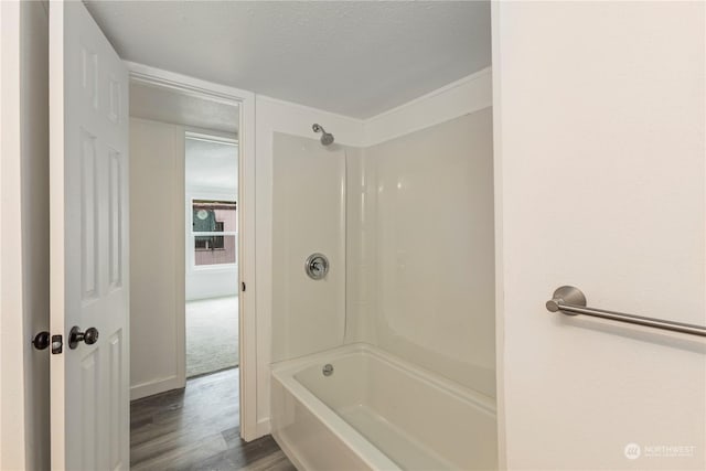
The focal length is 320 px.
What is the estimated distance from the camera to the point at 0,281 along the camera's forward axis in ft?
2.94

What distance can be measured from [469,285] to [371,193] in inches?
39.9

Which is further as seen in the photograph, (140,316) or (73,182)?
(140,316)

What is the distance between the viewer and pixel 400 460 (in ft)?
5.71

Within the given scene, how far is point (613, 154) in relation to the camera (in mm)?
632

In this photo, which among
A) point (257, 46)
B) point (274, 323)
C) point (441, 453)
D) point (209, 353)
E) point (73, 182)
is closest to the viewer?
point (73, 182)

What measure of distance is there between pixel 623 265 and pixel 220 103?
2.16 meters

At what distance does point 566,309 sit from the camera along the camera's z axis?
673 millimetres

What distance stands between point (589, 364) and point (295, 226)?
172 centimetres

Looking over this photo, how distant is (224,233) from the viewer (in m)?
6.55

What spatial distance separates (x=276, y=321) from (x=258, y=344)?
17 centimetres

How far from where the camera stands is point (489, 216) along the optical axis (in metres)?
1.62

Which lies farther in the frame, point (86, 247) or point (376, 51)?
point (376, 51)

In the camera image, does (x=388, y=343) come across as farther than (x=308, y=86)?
Yes

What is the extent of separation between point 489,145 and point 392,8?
2.62ft

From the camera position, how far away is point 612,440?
0.64 metres

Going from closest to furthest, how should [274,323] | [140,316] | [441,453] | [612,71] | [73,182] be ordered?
[612,71] < [73,182] < [441,453] < [274,323] < [140,316]

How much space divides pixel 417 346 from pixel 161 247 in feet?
6.80

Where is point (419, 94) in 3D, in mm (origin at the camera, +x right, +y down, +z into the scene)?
(407, -862, 1927)

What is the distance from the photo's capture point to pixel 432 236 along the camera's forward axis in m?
1.93

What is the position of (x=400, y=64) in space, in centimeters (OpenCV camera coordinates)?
(24, -85, 158)

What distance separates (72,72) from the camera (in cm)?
101

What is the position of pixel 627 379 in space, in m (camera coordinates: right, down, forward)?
(0.54, 0.29, 0.63)
